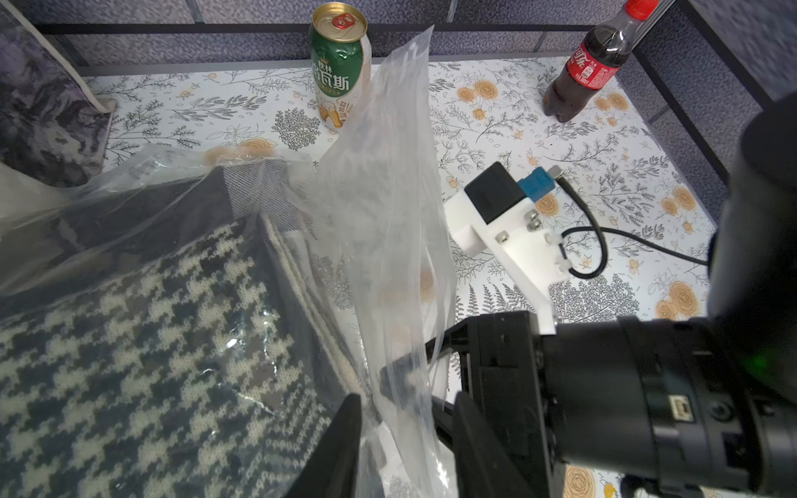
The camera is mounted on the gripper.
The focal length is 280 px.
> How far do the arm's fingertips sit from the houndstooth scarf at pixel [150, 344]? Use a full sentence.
Measured from the fingertips, the houndstooth scarf at pixel [150, 344] is 0.17 m away.
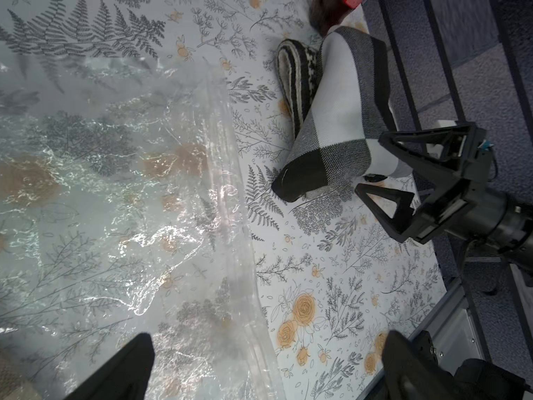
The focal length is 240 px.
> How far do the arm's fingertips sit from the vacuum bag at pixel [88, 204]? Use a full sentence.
Measured from the fingertips, the vacuum bag at pixel [88, 204] is 0.21 m away.
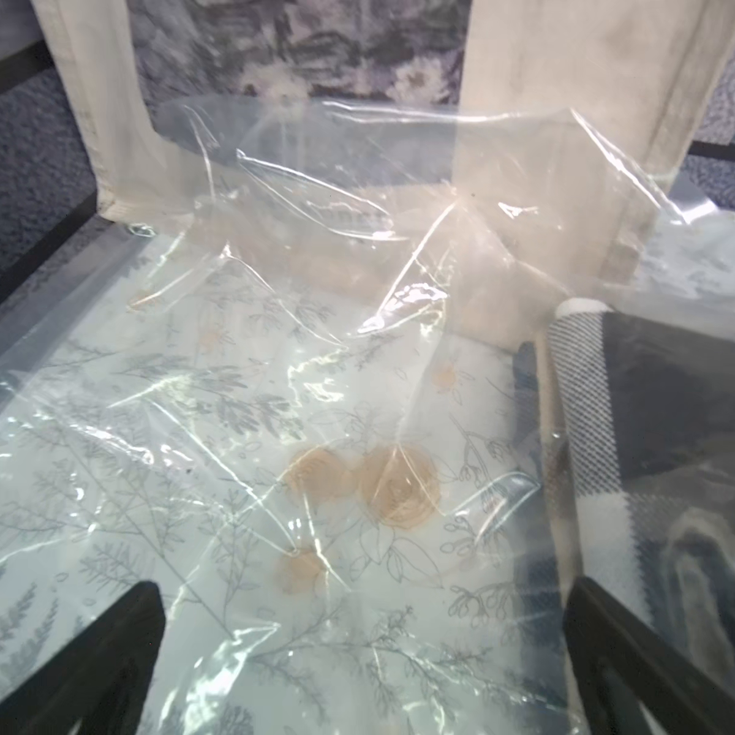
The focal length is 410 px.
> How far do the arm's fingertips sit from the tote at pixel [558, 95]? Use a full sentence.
Measured from the fingertips, the tote at pixel [558, 95] is 0.17 m away.
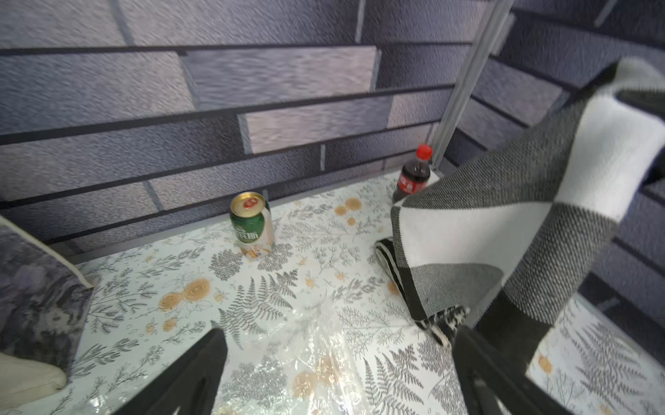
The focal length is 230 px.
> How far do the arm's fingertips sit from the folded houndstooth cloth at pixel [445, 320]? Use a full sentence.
Measured from the fingertips, the folded houndstooth cloth at pixel [445, 320] is 0.36 m away.
